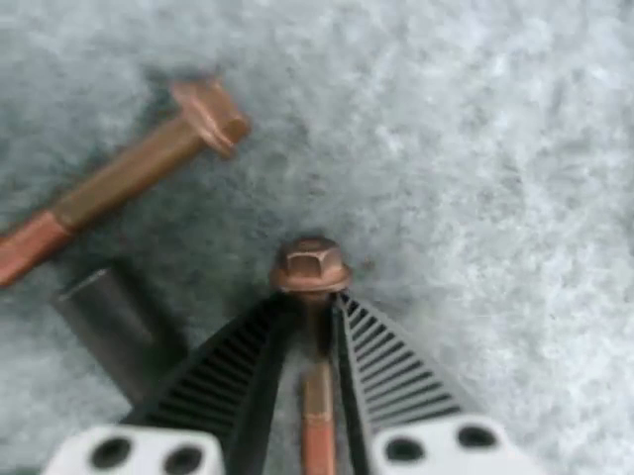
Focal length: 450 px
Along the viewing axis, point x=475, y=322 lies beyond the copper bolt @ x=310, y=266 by 2.5 cm.
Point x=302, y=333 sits 12.1 cm from the camera.
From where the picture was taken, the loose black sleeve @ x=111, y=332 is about 11.4 cm away.
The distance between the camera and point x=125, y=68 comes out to 11.2 cm.
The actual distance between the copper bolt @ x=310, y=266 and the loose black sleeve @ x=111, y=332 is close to 5.3 cm.
